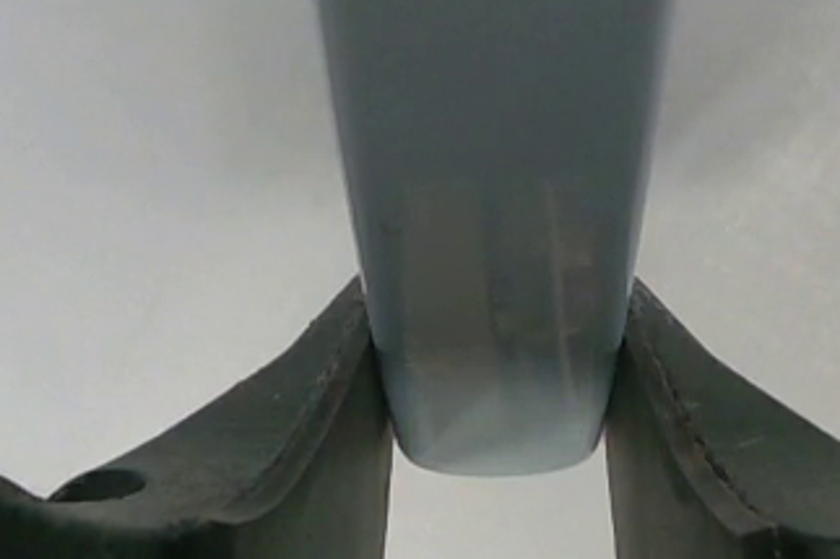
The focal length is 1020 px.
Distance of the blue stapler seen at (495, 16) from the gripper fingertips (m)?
0.079

